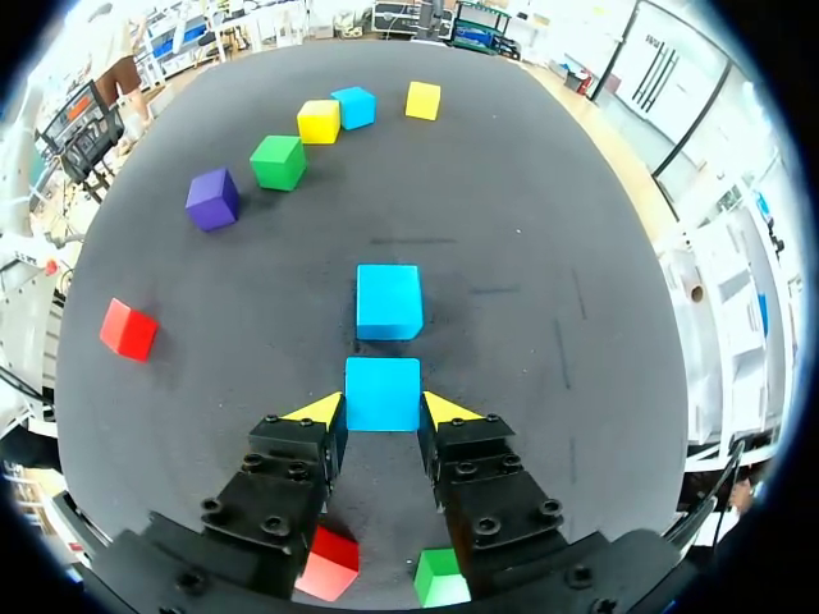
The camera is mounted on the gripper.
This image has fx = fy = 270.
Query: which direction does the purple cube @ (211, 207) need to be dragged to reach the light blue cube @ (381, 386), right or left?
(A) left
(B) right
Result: B
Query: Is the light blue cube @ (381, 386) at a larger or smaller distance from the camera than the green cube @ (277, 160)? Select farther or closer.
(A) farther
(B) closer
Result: B
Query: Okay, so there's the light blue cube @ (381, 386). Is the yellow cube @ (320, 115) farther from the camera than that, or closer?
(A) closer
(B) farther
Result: B
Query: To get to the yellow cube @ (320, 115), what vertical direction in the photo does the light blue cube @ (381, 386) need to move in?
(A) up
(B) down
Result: A
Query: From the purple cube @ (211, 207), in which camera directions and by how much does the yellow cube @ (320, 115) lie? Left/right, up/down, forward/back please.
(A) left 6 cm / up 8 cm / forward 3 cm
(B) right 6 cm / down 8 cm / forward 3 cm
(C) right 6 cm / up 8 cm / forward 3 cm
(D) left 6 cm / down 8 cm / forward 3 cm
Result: C
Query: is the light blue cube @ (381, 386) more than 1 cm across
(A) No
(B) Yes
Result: B
